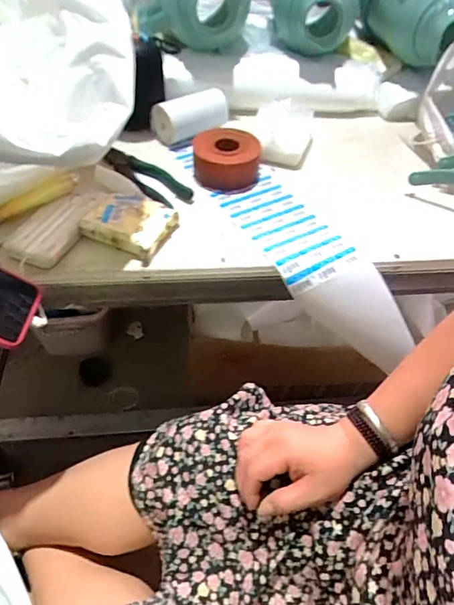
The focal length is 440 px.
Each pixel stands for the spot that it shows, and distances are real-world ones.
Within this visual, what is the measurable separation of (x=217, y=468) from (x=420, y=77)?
75.9 cm

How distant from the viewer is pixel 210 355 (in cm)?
81.4

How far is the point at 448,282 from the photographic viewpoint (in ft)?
1.968

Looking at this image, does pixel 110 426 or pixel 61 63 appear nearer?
pixel 61 63

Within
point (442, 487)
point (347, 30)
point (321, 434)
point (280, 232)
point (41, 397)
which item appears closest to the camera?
point (442, 487)

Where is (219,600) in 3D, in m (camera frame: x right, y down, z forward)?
(-0.007, 0.318, 0.467)

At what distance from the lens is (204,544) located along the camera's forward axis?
1.566ft

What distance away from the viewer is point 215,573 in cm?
47.8

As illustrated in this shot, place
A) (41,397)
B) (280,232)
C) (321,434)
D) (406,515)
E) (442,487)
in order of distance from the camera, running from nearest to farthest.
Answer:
(442,487), (406,515), (321,434), (280,232), (41,397)

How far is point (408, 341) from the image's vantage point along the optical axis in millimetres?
577

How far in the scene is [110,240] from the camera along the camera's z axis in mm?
539

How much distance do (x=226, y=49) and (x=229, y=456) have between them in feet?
2.233

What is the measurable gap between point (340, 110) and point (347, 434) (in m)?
0.618

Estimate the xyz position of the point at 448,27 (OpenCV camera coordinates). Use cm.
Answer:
(35.3, -43.7, 69.7)

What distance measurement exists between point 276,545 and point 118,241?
381 millimetres

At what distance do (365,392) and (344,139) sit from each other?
1.686ft

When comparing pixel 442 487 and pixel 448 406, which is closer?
pixel 442 487

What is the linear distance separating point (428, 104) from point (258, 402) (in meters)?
0.543

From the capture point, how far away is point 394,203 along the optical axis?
26.13 inches

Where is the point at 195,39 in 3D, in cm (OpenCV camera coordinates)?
(-5.3, -44.5, 74.0)

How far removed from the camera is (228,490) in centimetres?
45.3

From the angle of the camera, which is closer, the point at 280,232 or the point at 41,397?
the point at 280,232

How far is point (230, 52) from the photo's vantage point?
78.5 centimetres
